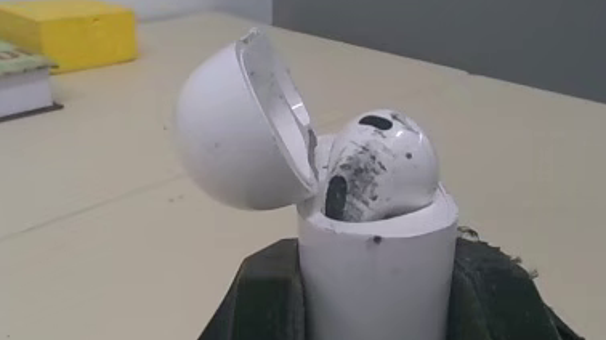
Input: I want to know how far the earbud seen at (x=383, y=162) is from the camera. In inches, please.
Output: 3 inches
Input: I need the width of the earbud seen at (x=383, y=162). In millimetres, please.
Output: 13 millimetres
